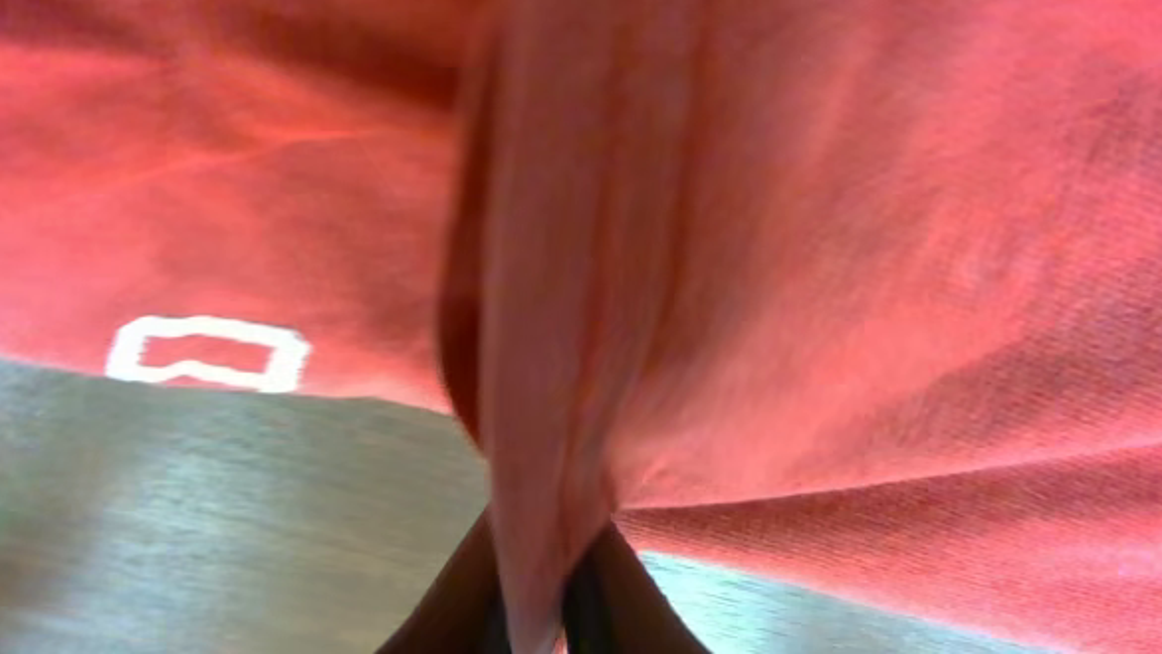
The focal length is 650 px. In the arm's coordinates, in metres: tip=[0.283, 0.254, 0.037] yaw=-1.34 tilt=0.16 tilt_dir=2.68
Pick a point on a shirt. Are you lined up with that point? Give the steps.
Shirt: at (548, 337)
Going straight down, the gripper lands at: (556, 405)
Offset right in the image ~ -0.002 m
Offset up in the image ~ 0.013 m
Image right, in the arm's axes = (cos(yaw), sin(yaw)) = (cos(-1.34), sin(-1.34)) = (0.229, -0.973)
Image up, in the arm's axes = (-sin(yaw), cos(yaw)) = (0.973, 0.229)
Move = offset right * image right + offset up * image up = -0.002 * (0.229, -0.973) + 0.013 * (0.973, 0.229) = (0.012, 0.005) m
New position = tip + move = (0.283, 0.254) + (0.012, 0.005) = (0.295, 0.259) m
Distance to move = sqrt(0.012**2 + 0.005**2) = 0.013 m
Lined up (within 0.02 m)? 0.013 < 0.02, so yes
